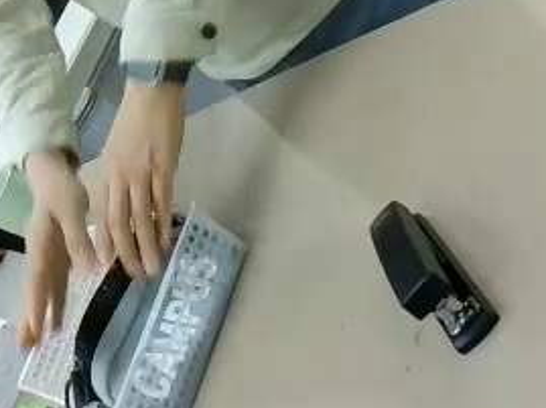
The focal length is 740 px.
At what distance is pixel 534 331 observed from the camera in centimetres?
39.8

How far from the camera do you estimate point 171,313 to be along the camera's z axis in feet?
2.123

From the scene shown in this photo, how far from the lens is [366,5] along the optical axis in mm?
773

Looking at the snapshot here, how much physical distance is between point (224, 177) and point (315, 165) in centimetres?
17.4

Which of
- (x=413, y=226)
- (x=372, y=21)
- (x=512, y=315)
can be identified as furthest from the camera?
(x=372, y=21)

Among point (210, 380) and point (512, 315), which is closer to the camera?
point (512, 315)

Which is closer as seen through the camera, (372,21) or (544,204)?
(544,204)

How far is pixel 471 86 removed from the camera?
21.32 inches

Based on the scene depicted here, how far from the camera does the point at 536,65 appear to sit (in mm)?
494

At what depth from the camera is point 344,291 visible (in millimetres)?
556

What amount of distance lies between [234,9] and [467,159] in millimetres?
367

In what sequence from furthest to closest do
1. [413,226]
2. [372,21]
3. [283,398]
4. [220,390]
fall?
[372,21]
[220,390]
[283,398]
[413,226]

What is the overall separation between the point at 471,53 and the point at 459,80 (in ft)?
0.082

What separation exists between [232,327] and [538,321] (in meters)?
0.322

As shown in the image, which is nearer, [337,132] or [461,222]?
[461,222]

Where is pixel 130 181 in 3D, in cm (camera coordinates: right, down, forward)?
(-12.3, -1.9, 63.3)

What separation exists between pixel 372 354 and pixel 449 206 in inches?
4.54

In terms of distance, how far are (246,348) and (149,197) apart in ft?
0.508

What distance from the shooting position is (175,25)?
0.600 metres

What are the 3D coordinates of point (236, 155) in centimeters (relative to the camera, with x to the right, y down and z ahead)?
(-4.1, -5.5, 82.2)

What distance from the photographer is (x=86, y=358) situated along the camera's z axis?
64.1 centimetres

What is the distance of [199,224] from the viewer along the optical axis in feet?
2.188

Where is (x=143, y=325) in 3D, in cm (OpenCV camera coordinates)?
(-12.0, 11.4, 67.3)
